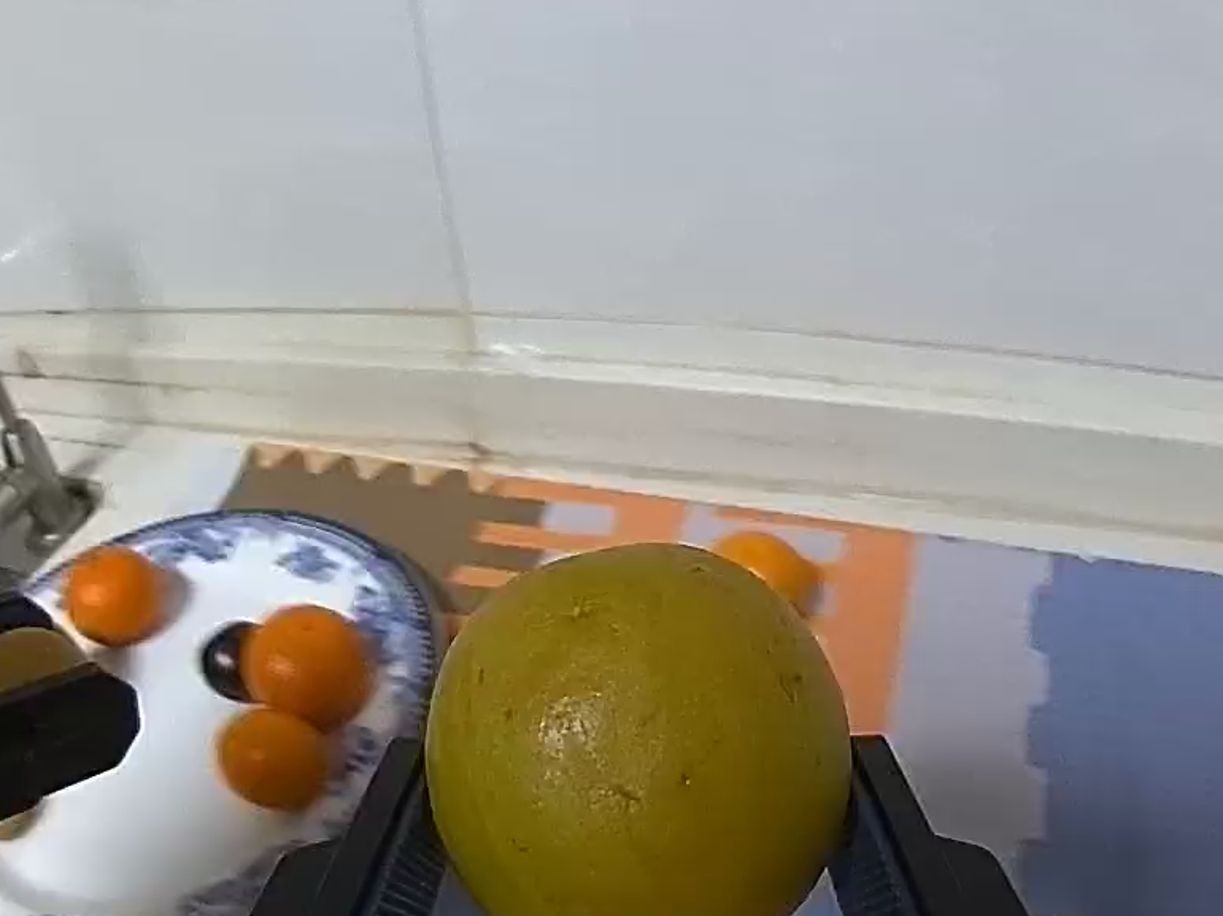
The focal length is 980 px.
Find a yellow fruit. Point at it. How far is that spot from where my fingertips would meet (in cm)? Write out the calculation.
Where the fingertips would meet: pixel (643, 764), depth ≈ 12.9 cm
Yellow fruit: pixel (634, 724), depth ≈ 8.8 cm
Ahead = object depth - fingertip depth = 8.8 - 12.9 = -4.1 cm
Right of the fingertips ≈ -0.1 cm
Down from the fingertips ≈ -1.6 cm
Distance = √(ahead² + right² + down²) = √((-4.1)² + (-0.1)² + (-1.6)²) = 4.4 cm
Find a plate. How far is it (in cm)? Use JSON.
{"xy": [140, 854], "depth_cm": 25.8}
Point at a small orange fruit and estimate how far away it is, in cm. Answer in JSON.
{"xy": [307, 667], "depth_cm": 28.4}
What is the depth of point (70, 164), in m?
0.419
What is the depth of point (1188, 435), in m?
0.322
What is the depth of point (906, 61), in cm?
29.1
